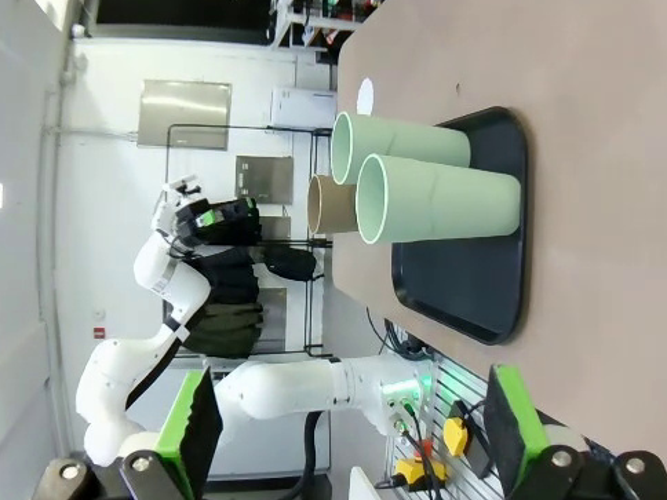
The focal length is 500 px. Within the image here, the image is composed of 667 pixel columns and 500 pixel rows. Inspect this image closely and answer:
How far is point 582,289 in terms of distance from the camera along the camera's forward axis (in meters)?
0.408

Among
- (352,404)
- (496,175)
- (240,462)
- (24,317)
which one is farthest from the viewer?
(240,462)

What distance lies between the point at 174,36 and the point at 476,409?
4.282 metres

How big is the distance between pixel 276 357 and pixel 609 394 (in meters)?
4.239

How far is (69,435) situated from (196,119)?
3102mm

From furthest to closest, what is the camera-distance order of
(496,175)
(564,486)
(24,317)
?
(24,317) > (496,175) > (564,486)

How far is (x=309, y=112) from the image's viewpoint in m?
4.259

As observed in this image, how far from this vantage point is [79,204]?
3.908 m

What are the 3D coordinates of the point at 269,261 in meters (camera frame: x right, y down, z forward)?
(-0.533, 0.093, 4.147)

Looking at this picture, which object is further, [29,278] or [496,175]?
[29,278]

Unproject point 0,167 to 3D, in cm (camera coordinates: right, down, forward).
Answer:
(-216.2, -52.9, 272.0)

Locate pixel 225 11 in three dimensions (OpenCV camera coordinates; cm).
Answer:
(-100.8, -220.5, 421.1)

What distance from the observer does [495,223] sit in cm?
48.8

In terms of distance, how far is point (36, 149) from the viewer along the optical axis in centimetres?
336.9

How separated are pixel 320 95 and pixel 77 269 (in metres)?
2.609

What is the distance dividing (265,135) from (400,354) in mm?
3558

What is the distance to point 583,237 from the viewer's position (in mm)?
409

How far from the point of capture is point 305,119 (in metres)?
4.260

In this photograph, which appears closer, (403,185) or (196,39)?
(403,185)

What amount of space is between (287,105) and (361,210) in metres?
3.916

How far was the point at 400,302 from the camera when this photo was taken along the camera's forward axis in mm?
763

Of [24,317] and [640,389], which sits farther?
[24,317]

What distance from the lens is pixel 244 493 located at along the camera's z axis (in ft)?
15.378
